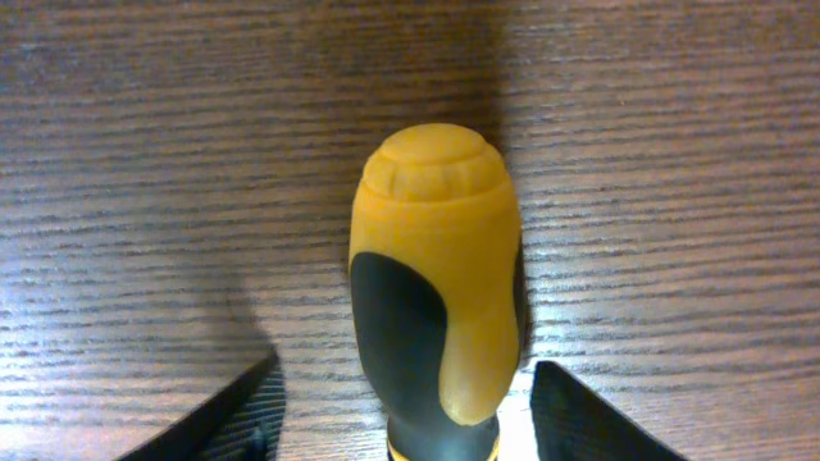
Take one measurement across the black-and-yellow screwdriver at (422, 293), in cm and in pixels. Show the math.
Actual span ≈ 2.6 cm
Opposite edges: (352, 297), (521, 289)
Span in pixels = √((521 − 352)² + (297 − 289)²) = 169 px
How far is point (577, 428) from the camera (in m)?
0.07
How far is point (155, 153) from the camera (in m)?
0.08
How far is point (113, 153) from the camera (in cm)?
7.5
